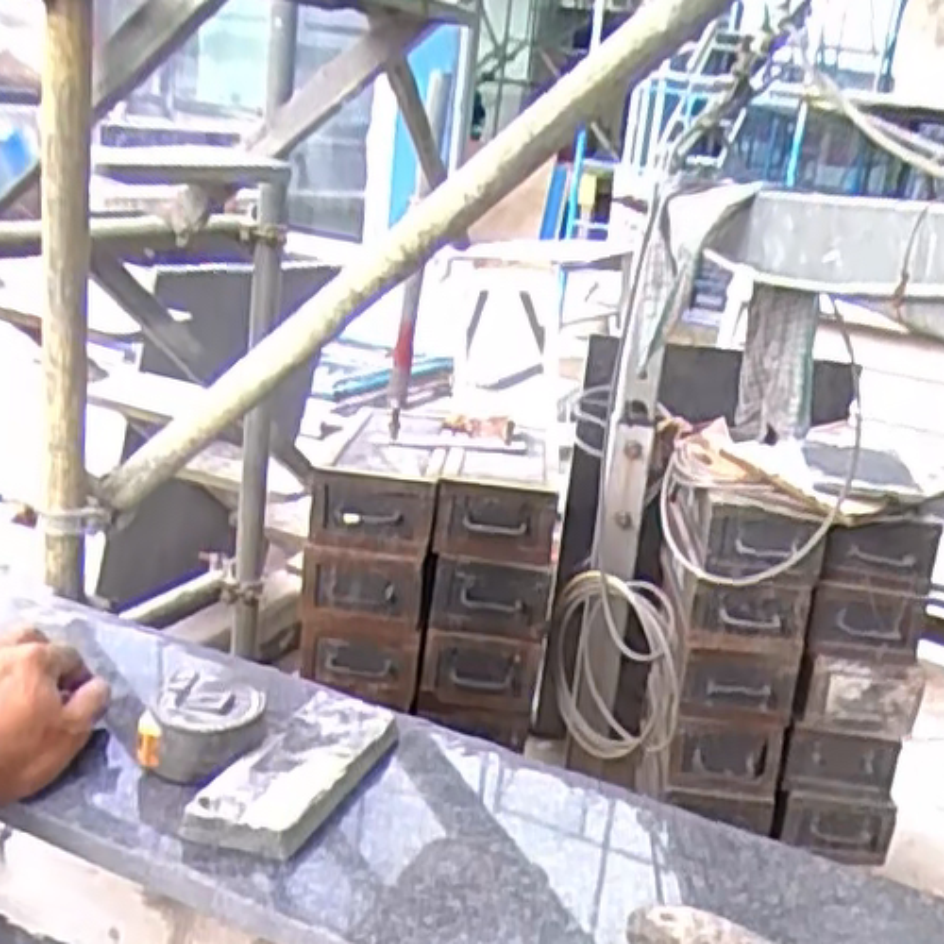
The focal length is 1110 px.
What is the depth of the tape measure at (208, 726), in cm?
67.5
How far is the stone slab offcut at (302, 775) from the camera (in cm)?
66.2
